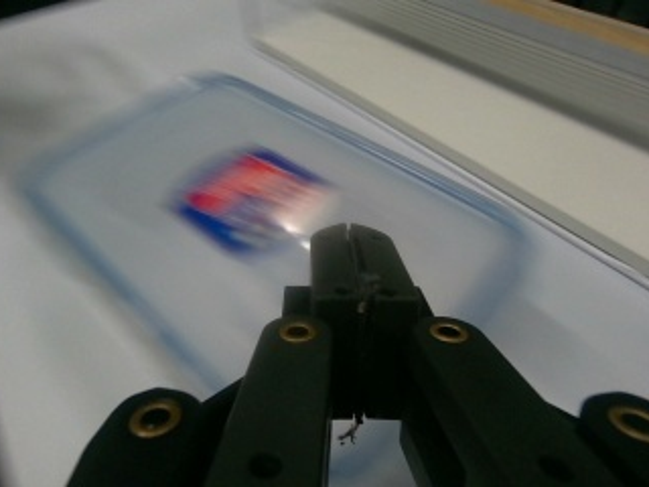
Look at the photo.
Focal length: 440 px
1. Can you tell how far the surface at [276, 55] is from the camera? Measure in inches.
The surface at [276, 55] sits about 15 inches away.
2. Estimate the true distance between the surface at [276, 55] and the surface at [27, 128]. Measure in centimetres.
That's roughly 21 centimetres.
